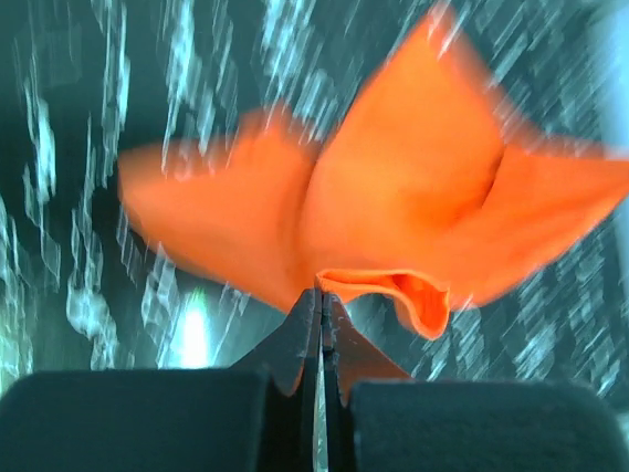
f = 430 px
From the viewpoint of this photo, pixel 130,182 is 35.4 cm away.
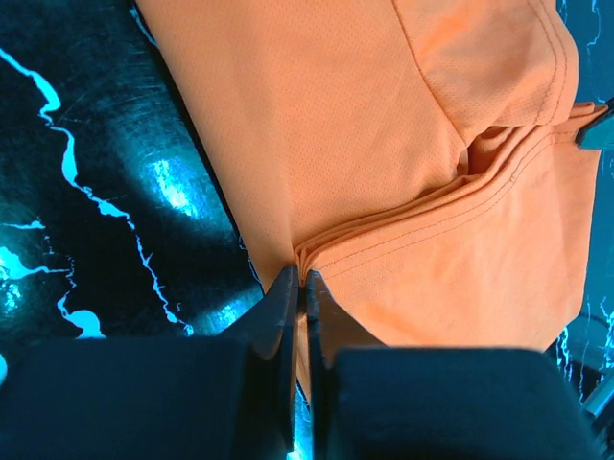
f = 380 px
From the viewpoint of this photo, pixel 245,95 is 12.4 cm away.
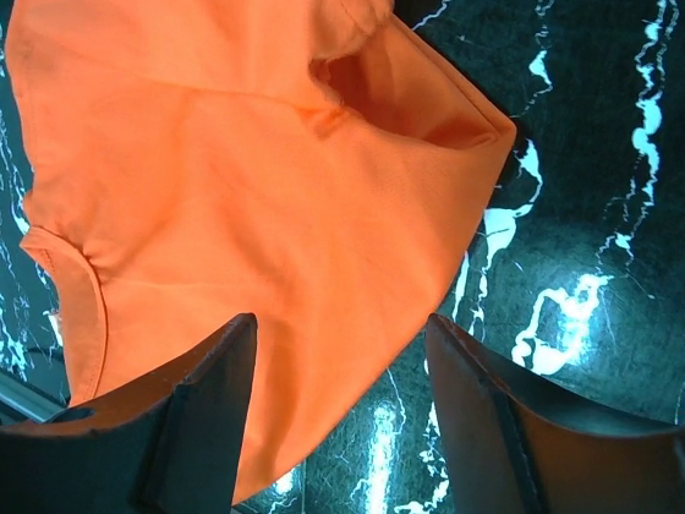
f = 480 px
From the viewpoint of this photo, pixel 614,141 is 16.9 cm away.
